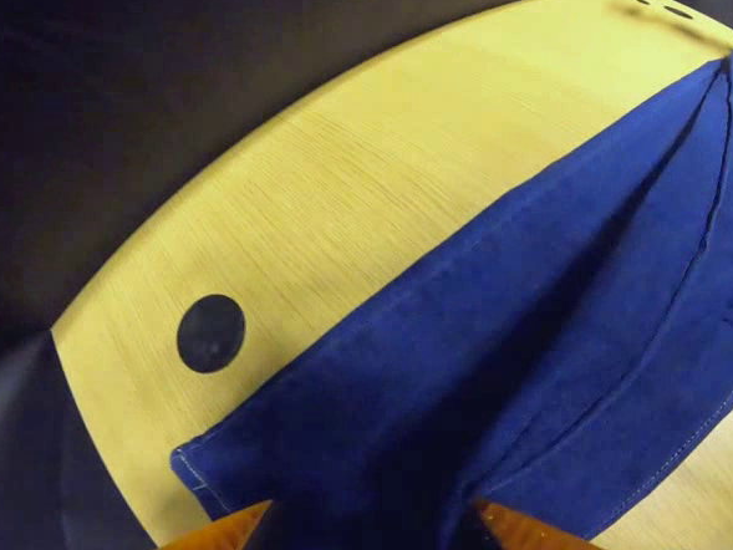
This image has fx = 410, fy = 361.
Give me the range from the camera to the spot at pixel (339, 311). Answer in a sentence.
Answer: The z-distance from the camera to the spot at pixel (339, 311) is 22.3 centimetres.
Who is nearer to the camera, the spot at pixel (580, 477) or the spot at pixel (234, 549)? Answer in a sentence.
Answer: When the spot at pixel (580, 477) and the spot at pixel (234, 549) are compared by distance to the camera, the closer is the spot at pixel (234, 549).
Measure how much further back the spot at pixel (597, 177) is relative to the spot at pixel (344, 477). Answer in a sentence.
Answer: The additional distance from the camera to the spot at pixel (597, 177), beyond the spot at pixel (344, 477), is 3.4 centimetres.
